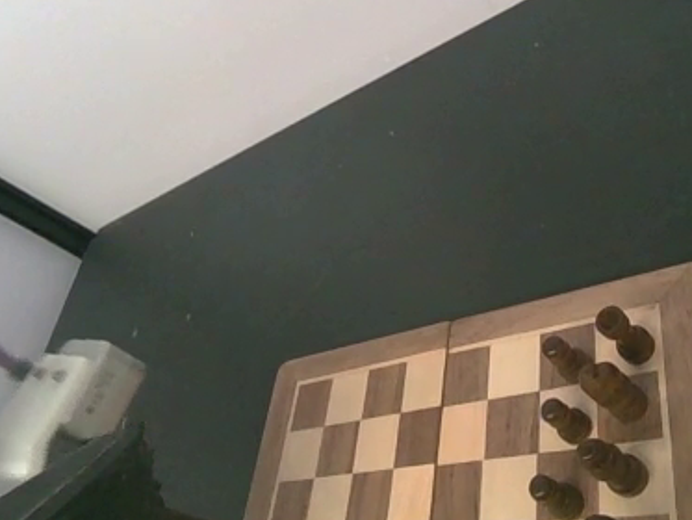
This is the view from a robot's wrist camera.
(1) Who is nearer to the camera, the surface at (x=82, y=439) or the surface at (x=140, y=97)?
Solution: The surface at (x=82, y=439)
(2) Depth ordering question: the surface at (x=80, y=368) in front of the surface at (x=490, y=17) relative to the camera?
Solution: Yes
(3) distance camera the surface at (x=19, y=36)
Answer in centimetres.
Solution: 72.8cm
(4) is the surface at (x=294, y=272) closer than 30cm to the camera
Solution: No
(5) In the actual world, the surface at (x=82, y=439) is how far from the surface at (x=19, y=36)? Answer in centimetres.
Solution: 53.9cm
